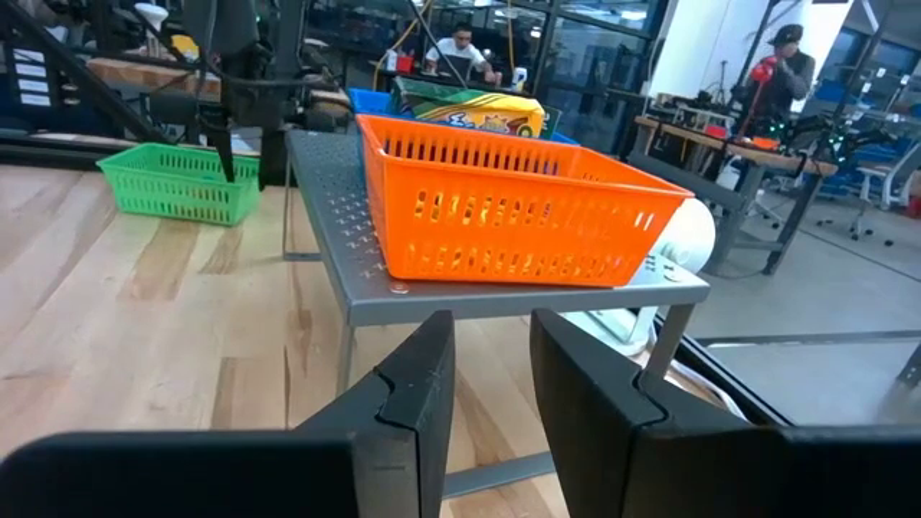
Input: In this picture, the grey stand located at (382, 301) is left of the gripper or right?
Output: Left
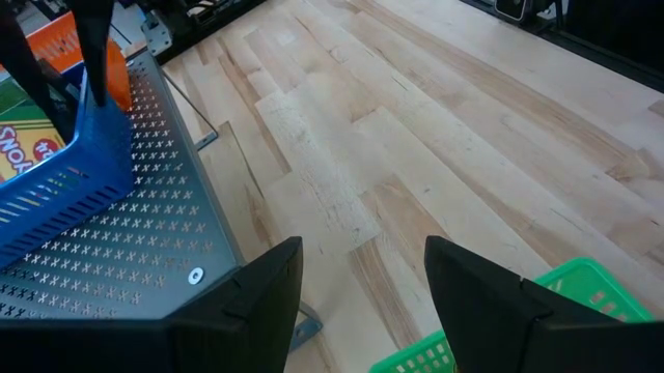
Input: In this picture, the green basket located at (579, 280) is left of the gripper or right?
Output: Right
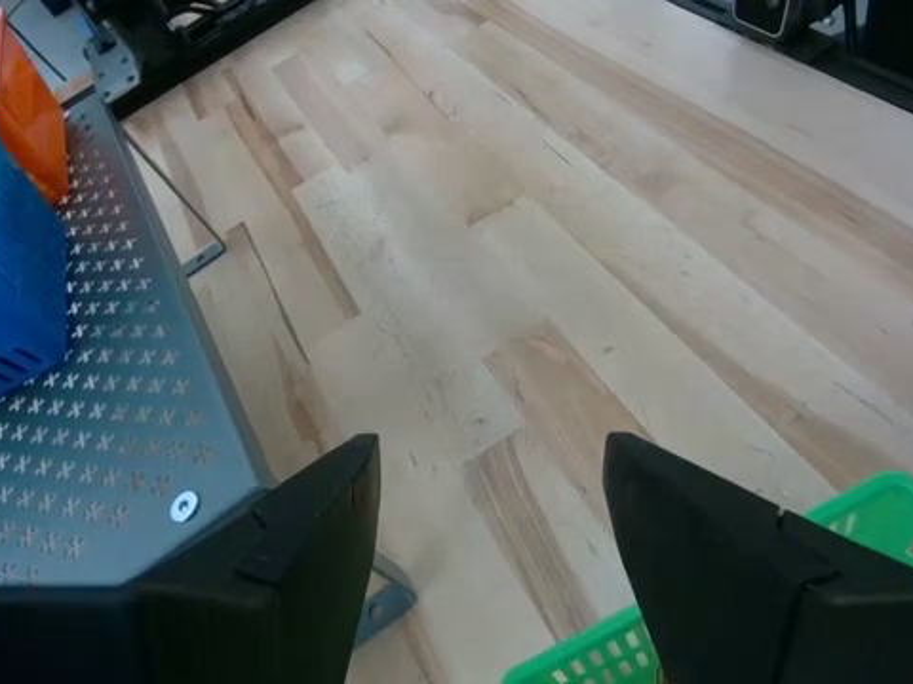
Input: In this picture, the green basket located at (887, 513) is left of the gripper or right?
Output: Right
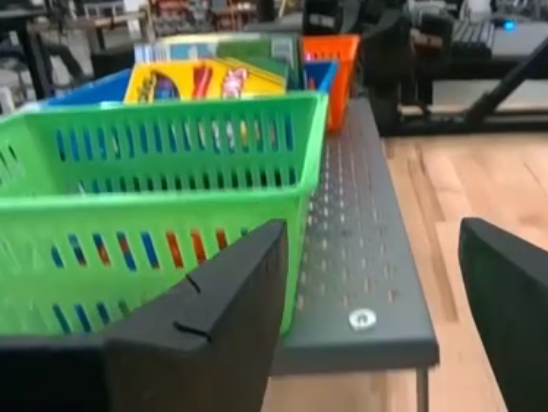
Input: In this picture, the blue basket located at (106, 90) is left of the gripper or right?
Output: Left
